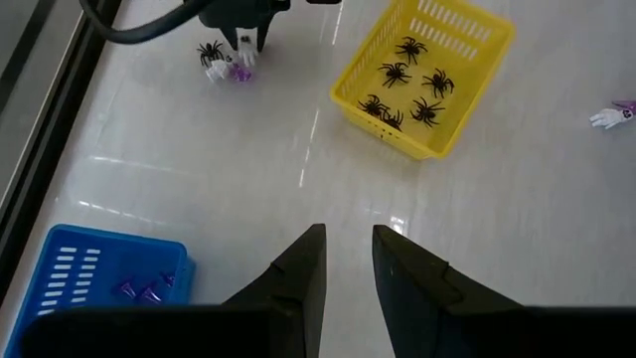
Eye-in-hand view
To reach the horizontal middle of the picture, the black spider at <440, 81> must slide left.
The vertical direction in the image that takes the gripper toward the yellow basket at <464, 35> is up.
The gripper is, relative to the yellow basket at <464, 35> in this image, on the left.
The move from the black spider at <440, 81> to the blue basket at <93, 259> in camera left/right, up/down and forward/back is 331 mm to the left, 175 mm down and 47 mm back.
